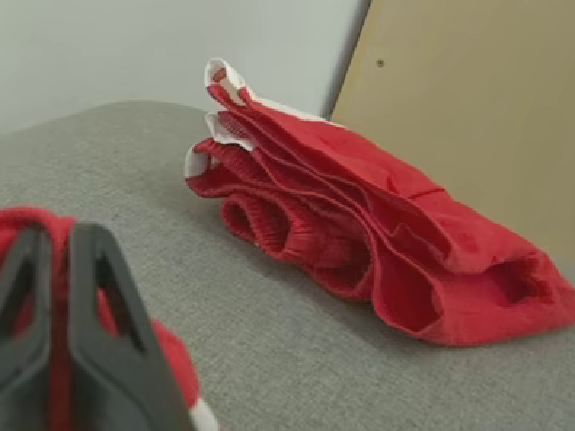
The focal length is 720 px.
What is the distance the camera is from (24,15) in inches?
22.55

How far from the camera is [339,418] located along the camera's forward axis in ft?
1.024

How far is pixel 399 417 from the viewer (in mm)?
329

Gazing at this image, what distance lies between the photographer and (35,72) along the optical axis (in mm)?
621

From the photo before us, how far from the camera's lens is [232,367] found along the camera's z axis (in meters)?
0.315
